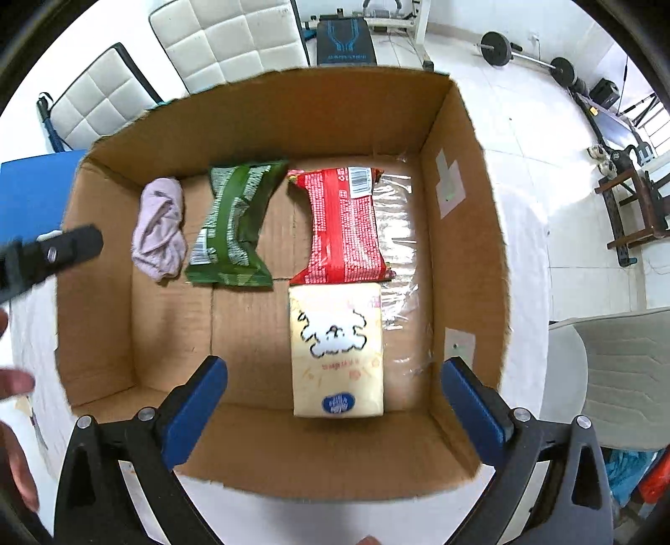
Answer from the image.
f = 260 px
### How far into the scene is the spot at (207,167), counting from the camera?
~22.4 centimeters

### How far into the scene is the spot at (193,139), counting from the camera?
~18.0 centimeters

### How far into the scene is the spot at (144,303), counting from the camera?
~24.1 centimeters

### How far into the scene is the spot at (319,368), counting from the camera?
~17.2 centimeters

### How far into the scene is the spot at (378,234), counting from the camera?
~21.9 centimeters

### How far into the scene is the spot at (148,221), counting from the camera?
~20.6 centimeters

